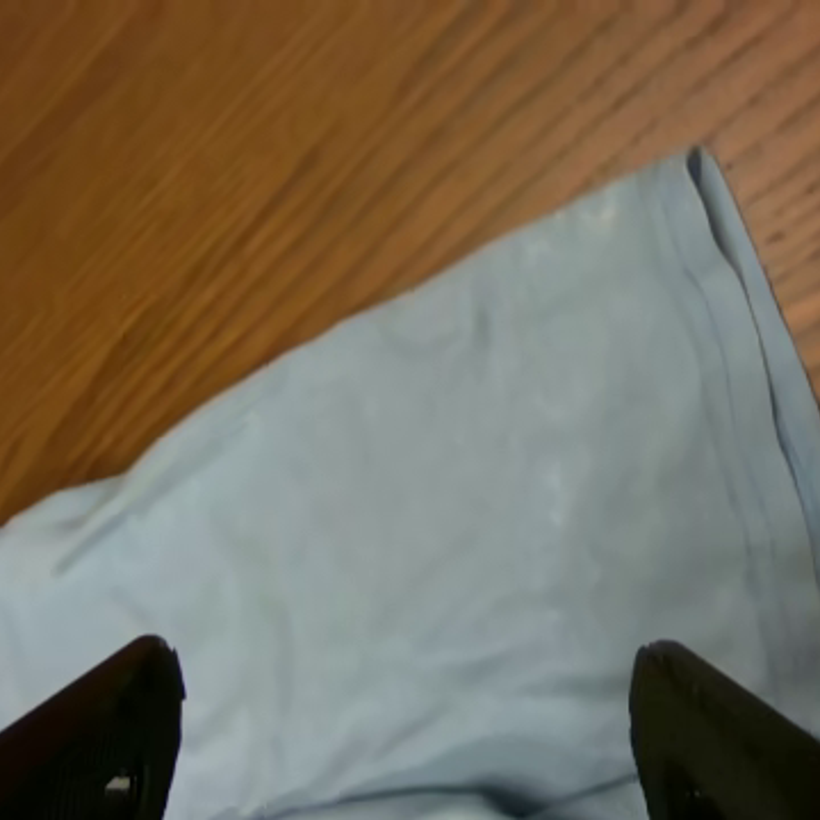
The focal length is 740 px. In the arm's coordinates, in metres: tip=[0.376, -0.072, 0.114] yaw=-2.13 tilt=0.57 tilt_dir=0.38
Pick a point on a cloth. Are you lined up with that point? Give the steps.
Cloth: at (518, 486)
Spot straight below the gripper: (608, 493)
Gap right in the image ~ -0.026 m
Gap up in the image ~ -0.001 m
Image right, in the arm's axes = (cos(yaw), sin(yaw)) = (cos(-2.13), sin(-2.13)) = (-0.531, -0.848)
Image up, in the arm's axes = (-sin(yaw), cos(yaw)) = (0.848, -0.531)
Move = gap right * image right + gap up * image up = -0.026 * (-0.531, -0.848) + (-0.001) * (0.848, -0.531) = (0.013, 0.023) m
Goal = tip + move = (0.376, -0.072) + (0.013, 0.023) = (0.389, -0.049) m
Length of the move = sqrt(0.013**2 + 0.023**2) = 0.026 m
Lined up (within 0.02 m)? 0.026 >= 0.02, so no
